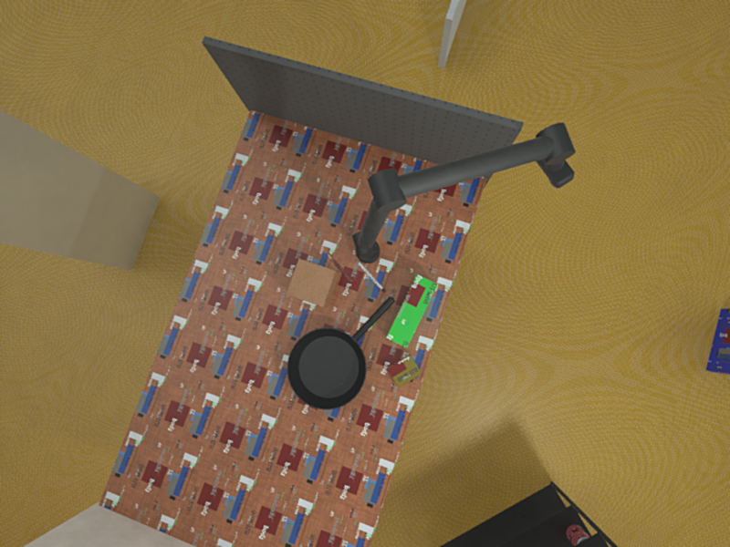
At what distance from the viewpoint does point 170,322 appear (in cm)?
131.3

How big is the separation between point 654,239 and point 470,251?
0.94 metres

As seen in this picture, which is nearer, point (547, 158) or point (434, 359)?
point (547, 158)

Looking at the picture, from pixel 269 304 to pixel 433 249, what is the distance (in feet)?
1.80

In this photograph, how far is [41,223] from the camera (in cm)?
168.3

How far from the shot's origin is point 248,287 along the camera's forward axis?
1308 millimetres

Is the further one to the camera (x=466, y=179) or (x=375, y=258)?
(x=375, y=258)

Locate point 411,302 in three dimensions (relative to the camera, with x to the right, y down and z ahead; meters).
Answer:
(0.135, 0.084, 1.198)

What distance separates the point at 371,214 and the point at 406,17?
2.05m

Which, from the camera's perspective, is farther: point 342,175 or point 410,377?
point 342,175

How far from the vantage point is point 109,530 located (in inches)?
46.00

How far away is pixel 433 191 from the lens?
1.30 m

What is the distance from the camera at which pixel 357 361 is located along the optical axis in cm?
124.9

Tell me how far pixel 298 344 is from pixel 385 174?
0.67m

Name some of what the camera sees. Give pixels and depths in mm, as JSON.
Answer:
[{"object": "box", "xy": [411, 311], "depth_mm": 1194}, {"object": "pan", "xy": [329, 365], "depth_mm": 1254}]

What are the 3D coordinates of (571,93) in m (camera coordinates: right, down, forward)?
(1.140, -0.994, 2.250)

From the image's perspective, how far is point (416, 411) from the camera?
2.10m

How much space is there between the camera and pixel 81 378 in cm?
225.3
